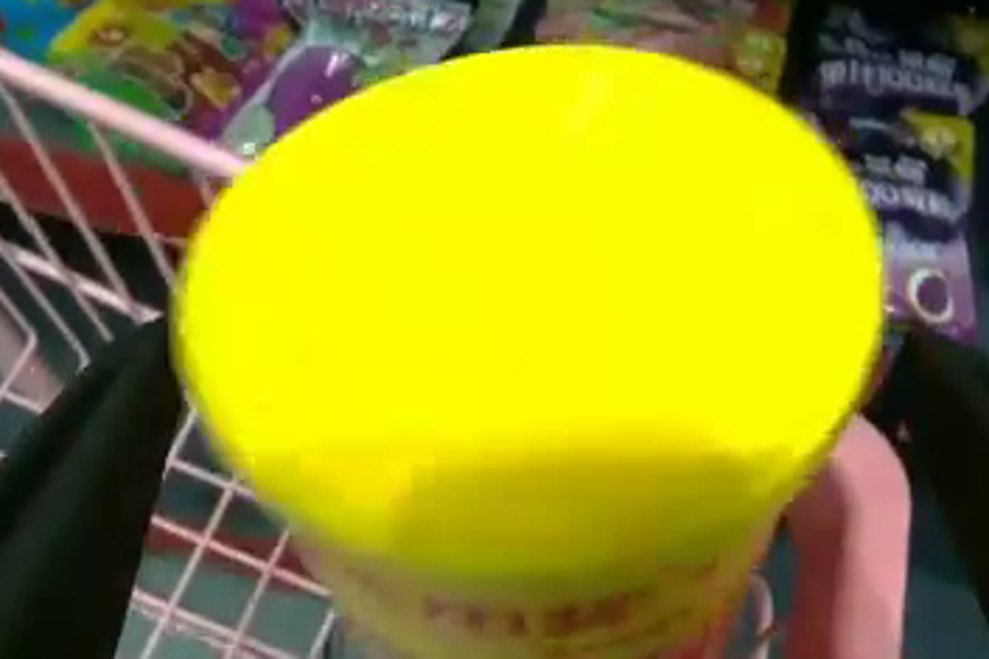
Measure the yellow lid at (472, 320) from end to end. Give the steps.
Physical span ~ 7.2 cm
Opposite edges: (177, 348), (880, 282)
Apparent span = sqrt((880 - 177)**2 + (348 - 282)**2) = 706 px
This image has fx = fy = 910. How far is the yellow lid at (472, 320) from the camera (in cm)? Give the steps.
Depth = focal length * physical span / apparent span = 910 * 7.2 / 706 = 9.3 cm
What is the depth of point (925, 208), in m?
0.49
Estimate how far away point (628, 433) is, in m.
0.08
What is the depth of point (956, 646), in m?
0.82
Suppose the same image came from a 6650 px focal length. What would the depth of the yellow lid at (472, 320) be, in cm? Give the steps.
Depth = focal length * physical span / apparent span = 6650 * 7.2 / 706 = 67.8 cm
